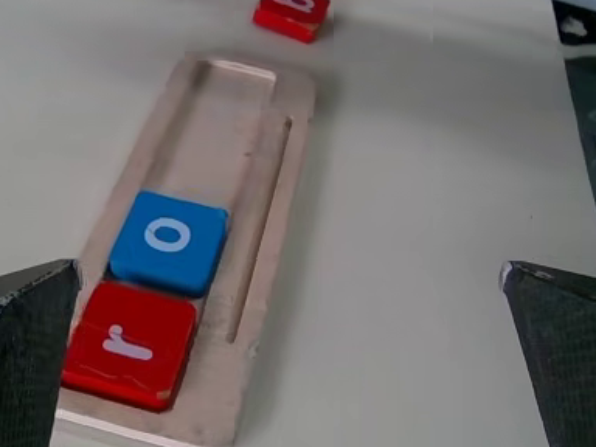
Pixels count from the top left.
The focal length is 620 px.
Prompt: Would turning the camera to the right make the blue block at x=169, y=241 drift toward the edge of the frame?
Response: yes

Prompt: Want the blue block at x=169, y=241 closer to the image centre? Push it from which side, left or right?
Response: left

